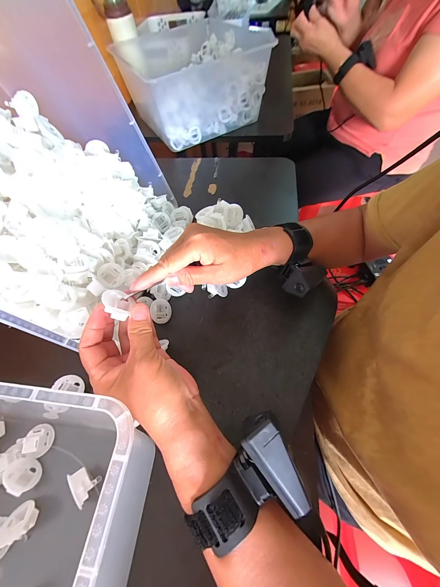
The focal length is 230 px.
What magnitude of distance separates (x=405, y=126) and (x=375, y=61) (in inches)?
7.55

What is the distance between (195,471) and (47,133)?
0.43m

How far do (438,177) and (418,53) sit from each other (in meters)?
0.58

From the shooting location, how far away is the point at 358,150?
2.473ft

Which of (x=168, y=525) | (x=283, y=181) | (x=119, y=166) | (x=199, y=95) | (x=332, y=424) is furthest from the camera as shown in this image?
(x=199, y=95)

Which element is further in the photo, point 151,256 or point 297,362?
point 151,256

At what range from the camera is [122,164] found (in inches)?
13.67

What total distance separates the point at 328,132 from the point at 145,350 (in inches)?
38.20

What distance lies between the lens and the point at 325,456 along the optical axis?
1.037 feet

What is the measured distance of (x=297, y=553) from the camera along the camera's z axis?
0.17m

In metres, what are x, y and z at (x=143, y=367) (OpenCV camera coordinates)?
(-0.063, 0.061, 0.189)

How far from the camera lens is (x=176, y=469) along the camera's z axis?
0.17 meters

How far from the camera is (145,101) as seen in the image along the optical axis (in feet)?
2.15

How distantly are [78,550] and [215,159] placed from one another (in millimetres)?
652

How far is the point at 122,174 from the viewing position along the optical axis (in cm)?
35.3

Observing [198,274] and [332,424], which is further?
[332,424]

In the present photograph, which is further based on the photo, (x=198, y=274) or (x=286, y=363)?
(x=286, y=363)

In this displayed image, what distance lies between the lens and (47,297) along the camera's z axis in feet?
0.80

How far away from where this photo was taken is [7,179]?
0.25 m

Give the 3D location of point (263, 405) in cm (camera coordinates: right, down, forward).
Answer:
(4.9, 12.6, 25.7)

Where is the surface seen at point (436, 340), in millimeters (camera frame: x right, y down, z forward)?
(181, 39, 191)

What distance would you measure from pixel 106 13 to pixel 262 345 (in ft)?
2.69

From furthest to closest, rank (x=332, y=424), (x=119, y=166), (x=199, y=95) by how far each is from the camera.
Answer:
(x=199, y=95) > (x=119, y=166) > (x=332, y=424)
